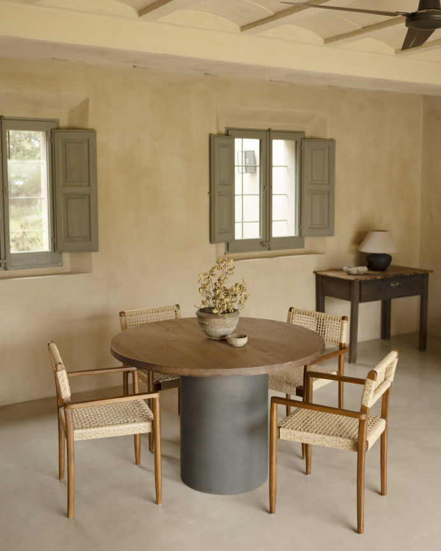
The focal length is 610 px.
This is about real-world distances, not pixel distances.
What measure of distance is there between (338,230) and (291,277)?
2.72 feet

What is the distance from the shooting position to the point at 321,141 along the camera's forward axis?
6.49 meters

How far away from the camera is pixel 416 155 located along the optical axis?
721 cm

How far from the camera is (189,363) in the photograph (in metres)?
3.25

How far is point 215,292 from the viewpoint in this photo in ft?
12.1

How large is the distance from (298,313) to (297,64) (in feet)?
7.22

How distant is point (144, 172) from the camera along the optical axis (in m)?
5.50

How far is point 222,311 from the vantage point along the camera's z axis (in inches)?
144

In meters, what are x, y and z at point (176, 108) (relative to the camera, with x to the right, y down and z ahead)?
(-0.41, -1.53, 5.59)

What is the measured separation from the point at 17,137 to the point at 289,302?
3.12m

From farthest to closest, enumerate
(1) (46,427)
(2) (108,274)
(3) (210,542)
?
1. (2) (108,274)
2. (1) (46,427)
3. (3) (210,542)

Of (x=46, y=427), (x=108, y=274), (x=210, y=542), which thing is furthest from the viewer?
(x=108, y=274)

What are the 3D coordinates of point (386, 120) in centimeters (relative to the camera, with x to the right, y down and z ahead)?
(189, -176, 694)

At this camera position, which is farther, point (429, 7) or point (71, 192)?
point (71, 192)

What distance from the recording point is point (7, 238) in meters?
5.09

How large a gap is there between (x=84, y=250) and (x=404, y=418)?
9.75 ft

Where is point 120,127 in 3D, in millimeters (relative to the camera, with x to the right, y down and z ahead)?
(-880, -1302, 5355)

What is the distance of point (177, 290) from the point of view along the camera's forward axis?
5.77 metres

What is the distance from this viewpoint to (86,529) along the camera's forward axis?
3182 millimetres

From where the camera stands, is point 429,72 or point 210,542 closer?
point 210,542

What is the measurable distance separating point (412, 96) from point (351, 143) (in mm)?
1066

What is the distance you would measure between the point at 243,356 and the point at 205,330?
42 centimetres

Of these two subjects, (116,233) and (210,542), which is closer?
(210,542)
